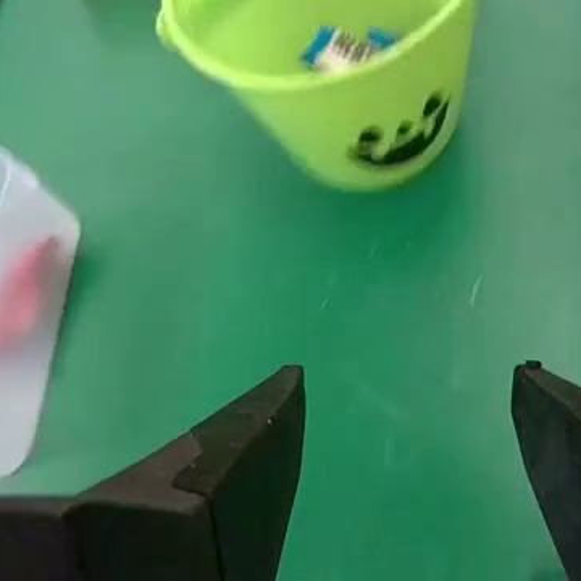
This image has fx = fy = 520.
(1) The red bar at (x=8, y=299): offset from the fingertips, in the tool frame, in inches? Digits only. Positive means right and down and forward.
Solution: (-8.2, 1.8, 6.8)
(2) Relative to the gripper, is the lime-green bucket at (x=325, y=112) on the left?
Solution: Yes
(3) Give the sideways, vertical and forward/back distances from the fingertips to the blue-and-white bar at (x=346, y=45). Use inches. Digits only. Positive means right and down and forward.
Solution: (-0.8, -3.5, 9.1)
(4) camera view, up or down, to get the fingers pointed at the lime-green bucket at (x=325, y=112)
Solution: up
